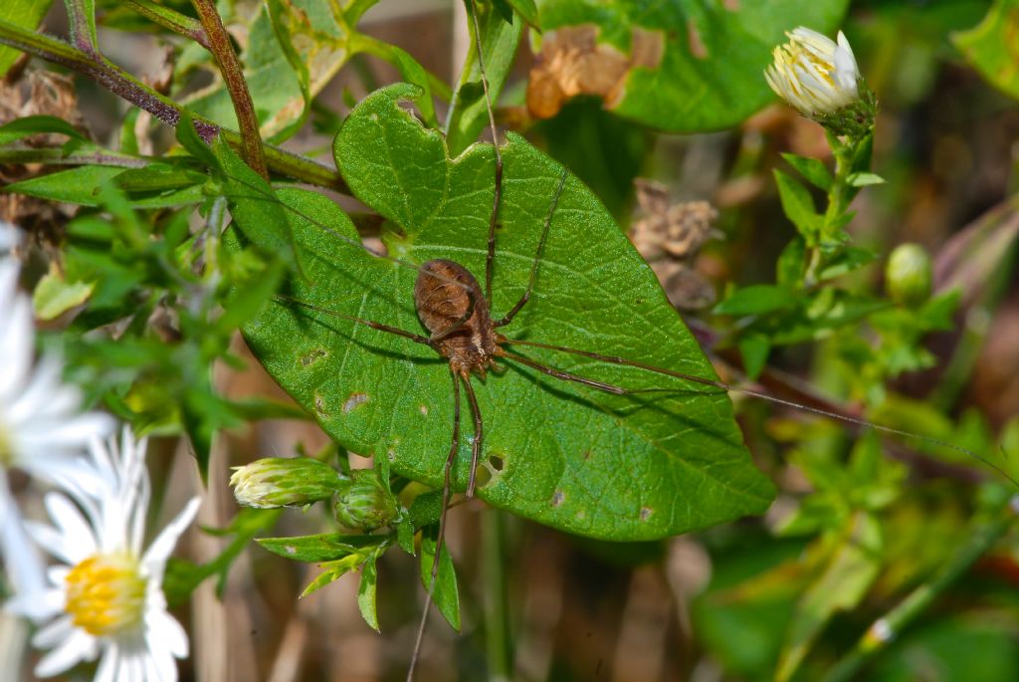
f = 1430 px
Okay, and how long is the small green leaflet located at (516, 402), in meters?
Roughly 0.036m at its longest.
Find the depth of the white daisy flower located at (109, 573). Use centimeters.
That's 9.0cm.
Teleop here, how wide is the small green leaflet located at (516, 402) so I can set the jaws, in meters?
About 0.021m.
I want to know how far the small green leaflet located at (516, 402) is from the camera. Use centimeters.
Around 9.3cm.
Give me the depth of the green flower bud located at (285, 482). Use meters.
It's 0.087m away.
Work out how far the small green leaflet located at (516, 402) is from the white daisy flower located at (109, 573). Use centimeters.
Approximately 2.8cm.
